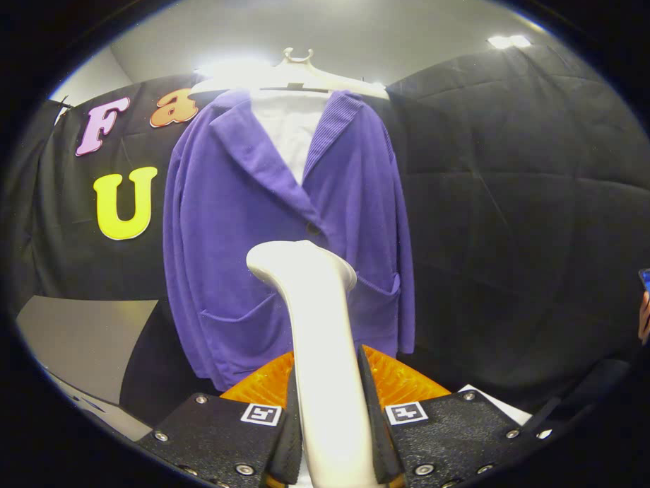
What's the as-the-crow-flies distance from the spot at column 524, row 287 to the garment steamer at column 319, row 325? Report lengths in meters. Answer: 0.678
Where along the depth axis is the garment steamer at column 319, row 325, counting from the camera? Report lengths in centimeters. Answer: 11.7
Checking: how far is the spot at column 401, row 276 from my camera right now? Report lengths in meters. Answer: 0.384
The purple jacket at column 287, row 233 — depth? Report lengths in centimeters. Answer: 31.3
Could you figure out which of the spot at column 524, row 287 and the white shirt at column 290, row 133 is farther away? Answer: spot at column 524, row 287
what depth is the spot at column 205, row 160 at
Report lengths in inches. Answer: 10.7
